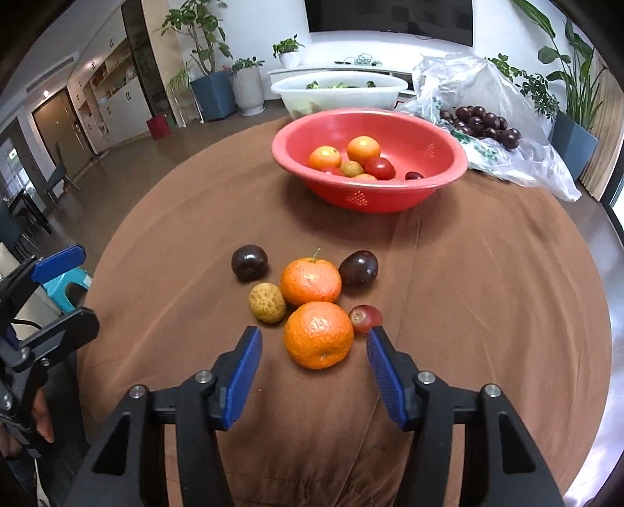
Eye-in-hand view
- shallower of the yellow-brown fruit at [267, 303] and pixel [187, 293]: The yellow-brown fruit at [267, 303]
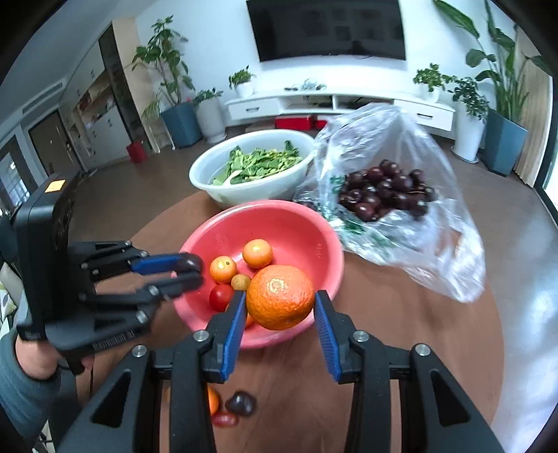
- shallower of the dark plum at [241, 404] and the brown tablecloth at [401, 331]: The dark plum
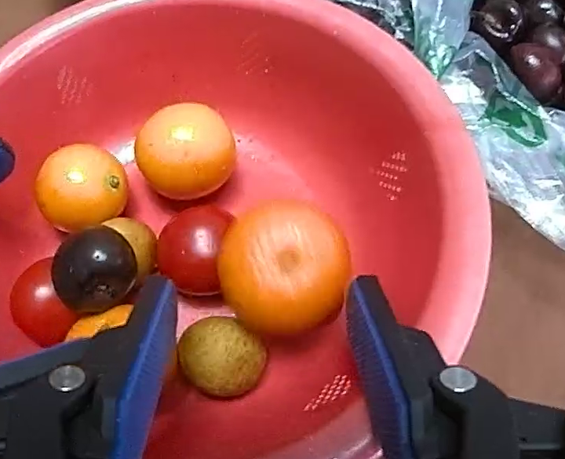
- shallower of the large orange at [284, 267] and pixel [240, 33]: The large orange at [284, 267]
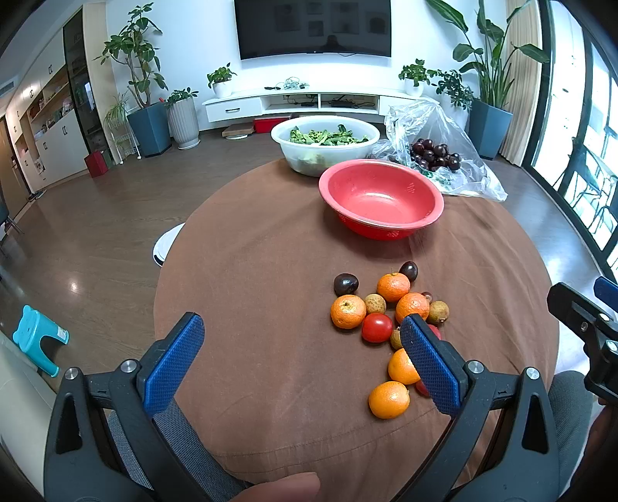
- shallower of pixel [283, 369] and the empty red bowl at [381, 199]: Pixel [283, 369]
